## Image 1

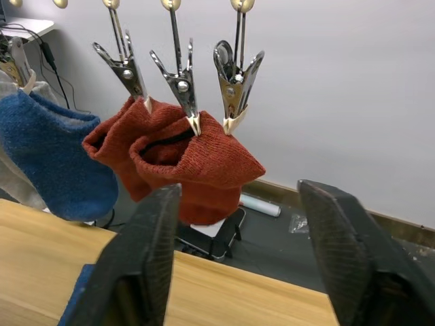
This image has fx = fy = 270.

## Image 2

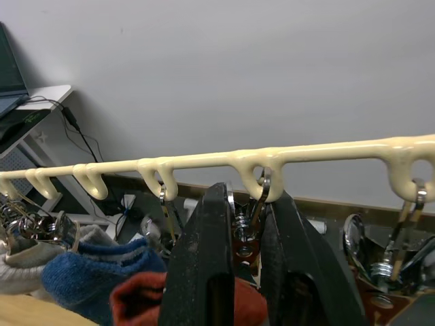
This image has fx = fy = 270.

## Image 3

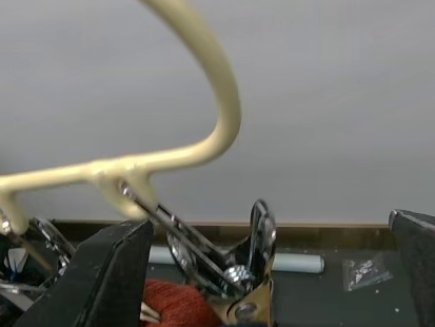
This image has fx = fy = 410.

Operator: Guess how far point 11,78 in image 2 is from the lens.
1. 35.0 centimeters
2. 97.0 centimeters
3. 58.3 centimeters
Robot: 2.
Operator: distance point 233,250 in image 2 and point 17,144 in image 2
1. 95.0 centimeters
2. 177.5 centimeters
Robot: 1.
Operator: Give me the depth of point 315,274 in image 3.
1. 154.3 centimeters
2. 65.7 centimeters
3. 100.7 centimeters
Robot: 3.
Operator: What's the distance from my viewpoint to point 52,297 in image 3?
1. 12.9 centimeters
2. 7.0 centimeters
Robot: 2.
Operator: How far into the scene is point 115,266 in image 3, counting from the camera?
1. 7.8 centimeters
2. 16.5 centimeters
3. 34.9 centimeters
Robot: 1.
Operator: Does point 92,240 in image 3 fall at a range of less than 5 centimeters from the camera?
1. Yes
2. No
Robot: 2.
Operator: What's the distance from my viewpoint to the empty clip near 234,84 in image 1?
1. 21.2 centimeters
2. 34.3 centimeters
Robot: 1.
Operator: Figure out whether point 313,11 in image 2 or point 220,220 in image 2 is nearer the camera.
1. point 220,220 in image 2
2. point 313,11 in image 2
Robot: 1.
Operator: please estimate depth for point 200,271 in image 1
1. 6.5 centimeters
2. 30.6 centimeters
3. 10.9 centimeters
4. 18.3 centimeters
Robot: 2.
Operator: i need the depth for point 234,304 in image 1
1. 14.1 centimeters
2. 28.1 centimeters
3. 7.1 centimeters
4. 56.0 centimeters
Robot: 2.
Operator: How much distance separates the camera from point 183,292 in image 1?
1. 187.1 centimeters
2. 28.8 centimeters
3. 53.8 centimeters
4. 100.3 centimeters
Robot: 2.
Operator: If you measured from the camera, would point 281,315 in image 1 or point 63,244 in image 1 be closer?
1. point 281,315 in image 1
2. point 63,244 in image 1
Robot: 1.
